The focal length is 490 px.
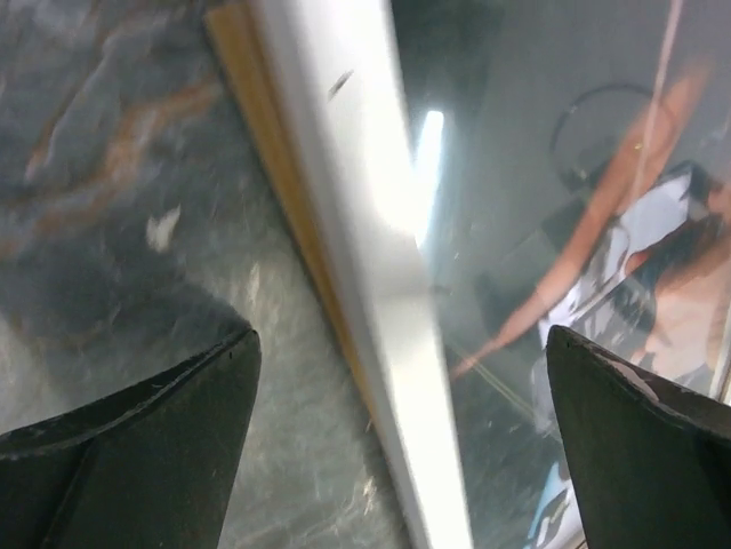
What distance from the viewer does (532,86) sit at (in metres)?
0.169

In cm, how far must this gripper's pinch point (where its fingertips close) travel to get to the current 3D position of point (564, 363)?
4.8

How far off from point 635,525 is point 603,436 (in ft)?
0.060

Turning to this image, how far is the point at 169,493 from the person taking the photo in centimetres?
9.6

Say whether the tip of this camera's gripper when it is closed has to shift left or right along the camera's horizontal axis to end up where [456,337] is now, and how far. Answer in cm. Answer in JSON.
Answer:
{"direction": "right", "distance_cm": 2.7}

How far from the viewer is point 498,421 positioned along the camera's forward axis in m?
0.245

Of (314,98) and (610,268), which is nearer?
(314,98)

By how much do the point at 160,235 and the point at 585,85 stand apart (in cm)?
15.8

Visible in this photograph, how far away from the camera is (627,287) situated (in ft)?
0.849

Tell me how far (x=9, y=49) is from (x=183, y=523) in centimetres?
9.9

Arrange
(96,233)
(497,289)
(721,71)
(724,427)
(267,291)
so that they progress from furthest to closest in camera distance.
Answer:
1. (721,71)
2. (497,289)
3. (267,291)
4. (96,233)
5. (724,427)

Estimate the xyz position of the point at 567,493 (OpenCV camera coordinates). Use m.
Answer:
(0.140, 0.152, 0.330)

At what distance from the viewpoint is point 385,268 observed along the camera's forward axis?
162mm

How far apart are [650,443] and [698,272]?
0.915 ft

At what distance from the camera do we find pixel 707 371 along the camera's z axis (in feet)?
1.262

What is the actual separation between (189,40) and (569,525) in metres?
0.392

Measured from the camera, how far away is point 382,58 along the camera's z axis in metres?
0.135

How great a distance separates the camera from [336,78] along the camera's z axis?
0.130 meters

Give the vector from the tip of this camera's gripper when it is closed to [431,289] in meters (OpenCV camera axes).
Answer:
(0.014, -0.013, 0.033)

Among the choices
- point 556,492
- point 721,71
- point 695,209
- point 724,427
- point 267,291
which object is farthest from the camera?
point 556,492

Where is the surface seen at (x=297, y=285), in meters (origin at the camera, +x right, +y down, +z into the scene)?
(-0.021, 0.003, 0.156)

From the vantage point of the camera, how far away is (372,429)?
20.3 cm

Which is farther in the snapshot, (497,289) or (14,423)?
(497,289)

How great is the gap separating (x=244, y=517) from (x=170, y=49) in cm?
15.7

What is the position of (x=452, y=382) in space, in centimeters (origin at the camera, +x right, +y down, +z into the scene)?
(3.8, 4.7, 21.1)

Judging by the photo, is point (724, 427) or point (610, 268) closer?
point (724, 427)

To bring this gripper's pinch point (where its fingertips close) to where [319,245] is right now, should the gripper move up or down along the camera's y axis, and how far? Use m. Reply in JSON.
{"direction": "up", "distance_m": 0.028}
